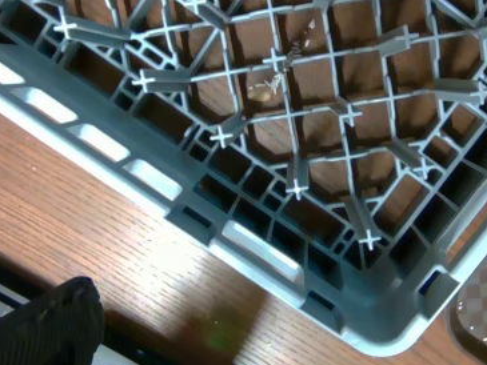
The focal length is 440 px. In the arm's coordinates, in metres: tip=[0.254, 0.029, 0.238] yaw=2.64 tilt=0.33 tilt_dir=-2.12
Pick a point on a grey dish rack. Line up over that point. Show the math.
Grey dish rack: pixel (371, 275)
Going straight down, the gripper lands at: (293, 148)
Error right in the picture ≈ 0.060 m
Error up in the picture ≈ -0.094 m
Picture right, in the arm's axes = (cos(yaw), sin(yaw)) = (cos(2.64), sin(2.64)) = (-0.877, 0.481)
Picture up, in the arm's axes = (-sin(yaw), cos(yaw)) = (-0.481, -0.877)
Move = error right × picture right + error up × picture up = 0.060 × (-0.877, 0.481) + (-0.094) × (-0.481, -0.877) = (-0.007, 0.111) m
Target = tip + move = (0.254, 0.029) + (-0.007, 0.111) = (0.247, 0.140) m
Length of the move = √((-0.007)² + 0.111²) = 0.111 m
Lined up before moving (within 0.02 m)? 0.111 ≥ 0.02, so no
